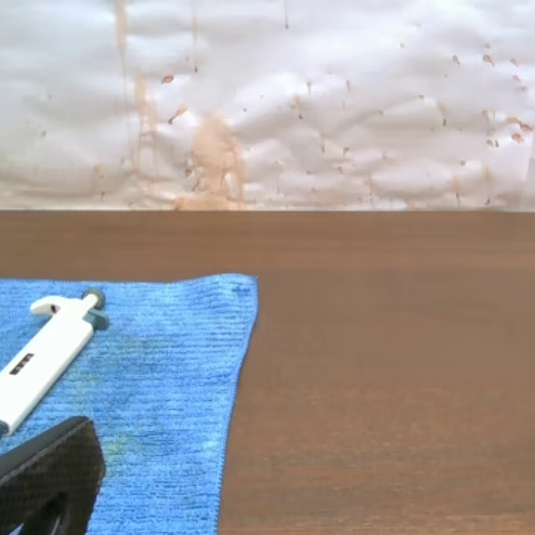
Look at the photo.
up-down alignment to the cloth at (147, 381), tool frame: 15 cm down
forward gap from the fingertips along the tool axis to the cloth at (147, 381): 20 cm
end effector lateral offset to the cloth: 14 cm left
